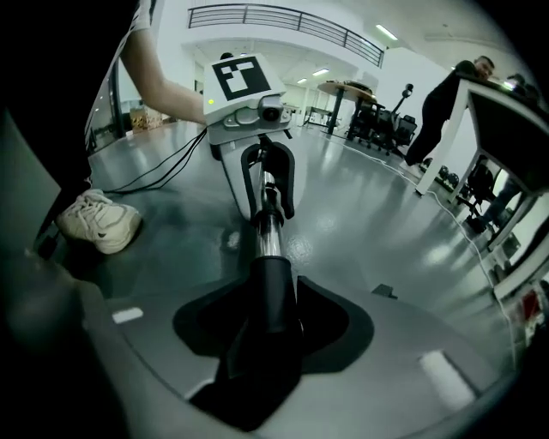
estimated depth of point <219, 136>: 14.0 centimetres.
camera depth of point <221, 123>: 13.7 centimetres.
depth to point <269, 117>: 13.1 centimetres.
point <291, 135> range from camera: 15.7 centimetres.
point <248, 136> depth from viewpoint: 14.7 centimetres.
point <247, 203> depth from viewpoint: 15.1 centimetres.
